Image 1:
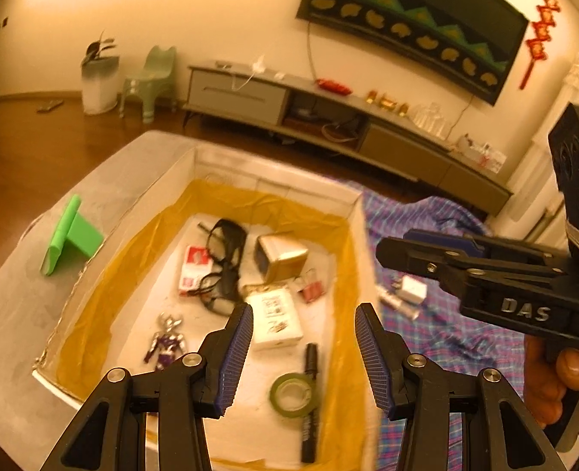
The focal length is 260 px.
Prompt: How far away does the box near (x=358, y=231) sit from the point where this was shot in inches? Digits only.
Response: 11.7

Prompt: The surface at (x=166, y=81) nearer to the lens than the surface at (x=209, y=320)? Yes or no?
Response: no

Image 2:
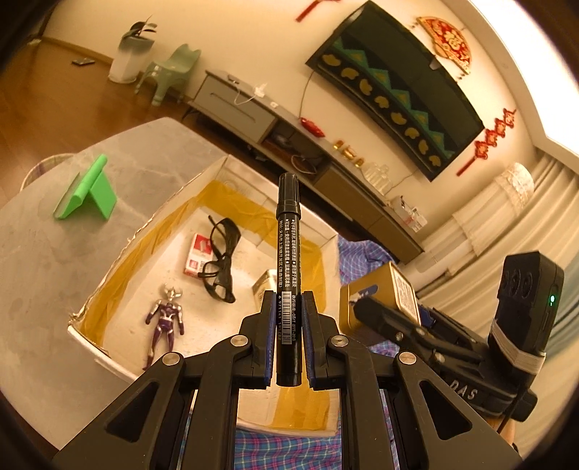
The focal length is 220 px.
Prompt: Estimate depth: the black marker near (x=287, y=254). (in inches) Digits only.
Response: 5.0

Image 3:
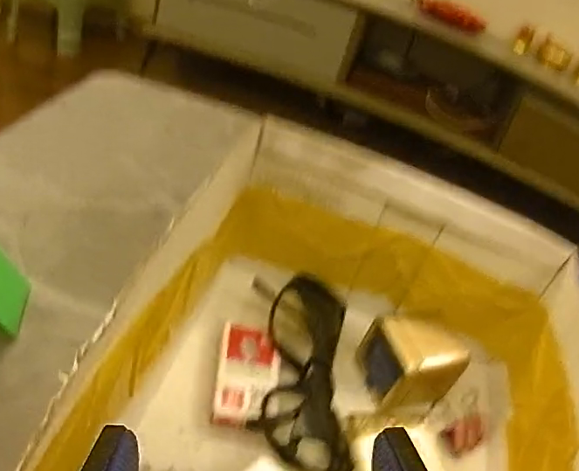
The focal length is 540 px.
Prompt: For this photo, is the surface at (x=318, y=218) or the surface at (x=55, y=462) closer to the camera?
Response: surface at (x=55, y=462)

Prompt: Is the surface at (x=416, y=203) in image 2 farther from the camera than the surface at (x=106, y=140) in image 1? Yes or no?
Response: yes

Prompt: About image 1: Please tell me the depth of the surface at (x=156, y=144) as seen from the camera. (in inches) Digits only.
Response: 20.8

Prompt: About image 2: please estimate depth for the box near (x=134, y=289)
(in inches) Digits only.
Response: 8.3

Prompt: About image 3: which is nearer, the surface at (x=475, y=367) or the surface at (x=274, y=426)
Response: surface at (x=274, y=426)

